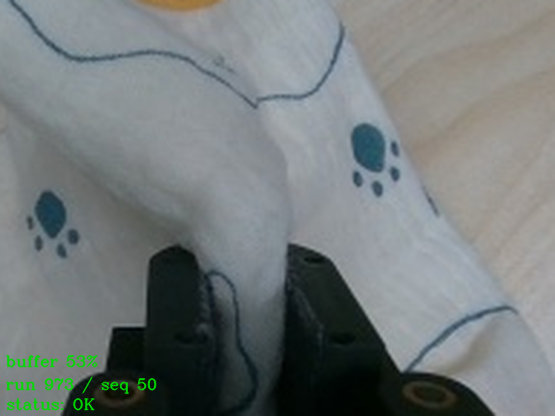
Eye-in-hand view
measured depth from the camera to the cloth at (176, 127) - 8.8 centimeters
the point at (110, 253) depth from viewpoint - 11.2 centimeters
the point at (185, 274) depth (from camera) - 9.1 centimeters
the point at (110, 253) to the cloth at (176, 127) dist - 3.6 centimeters
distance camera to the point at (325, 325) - 8.0 centimeters
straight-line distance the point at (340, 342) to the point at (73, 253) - 6.3 centimeters
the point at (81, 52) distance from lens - 8.7 centimeters
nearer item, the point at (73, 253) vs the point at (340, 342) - The point at (340, 342)
